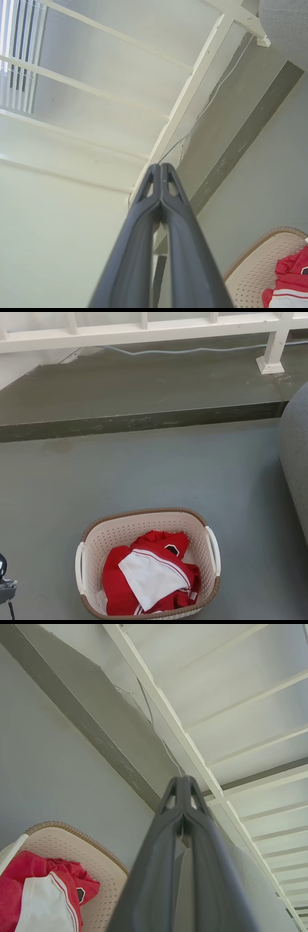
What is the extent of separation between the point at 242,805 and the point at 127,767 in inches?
30.15

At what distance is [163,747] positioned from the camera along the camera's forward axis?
1.031 m

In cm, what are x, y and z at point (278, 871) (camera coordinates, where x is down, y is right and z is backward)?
(62.4, 82.2, -130.5)

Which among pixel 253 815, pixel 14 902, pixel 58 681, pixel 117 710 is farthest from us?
pixel 253 815

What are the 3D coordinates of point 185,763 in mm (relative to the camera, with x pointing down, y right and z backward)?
(-79, 170, -1113)

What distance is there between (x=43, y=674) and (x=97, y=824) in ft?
1.514

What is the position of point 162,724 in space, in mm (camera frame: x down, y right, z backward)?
(-258, 40, -995)

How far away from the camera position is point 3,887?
14.52 inches

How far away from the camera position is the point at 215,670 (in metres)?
0.834

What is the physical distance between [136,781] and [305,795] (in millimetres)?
836

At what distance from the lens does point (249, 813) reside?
1.168m

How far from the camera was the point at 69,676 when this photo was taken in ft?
2.111

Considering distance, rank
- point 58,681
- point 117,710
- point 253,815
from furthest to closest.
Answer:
point 253,815 → point 117,710 → point 58,681

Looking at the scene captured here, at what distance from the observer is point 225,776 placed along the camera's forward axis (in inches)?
41.32

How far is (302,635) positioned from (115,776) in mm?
875

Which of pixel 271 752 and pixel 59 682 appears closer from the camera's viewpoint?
pixel 59 682

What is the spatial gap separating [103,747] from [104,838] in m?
0.300

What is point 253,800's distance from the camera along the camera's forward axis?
114.8cm

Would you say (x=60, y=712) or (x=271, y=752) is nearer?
(x=60, y=712)

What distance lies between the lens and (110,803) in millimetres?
714

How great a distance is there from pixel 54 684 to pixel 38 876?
20.04 inches

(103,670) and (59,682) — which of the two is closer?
(59,682)

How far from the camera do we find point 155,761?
0.913 meters
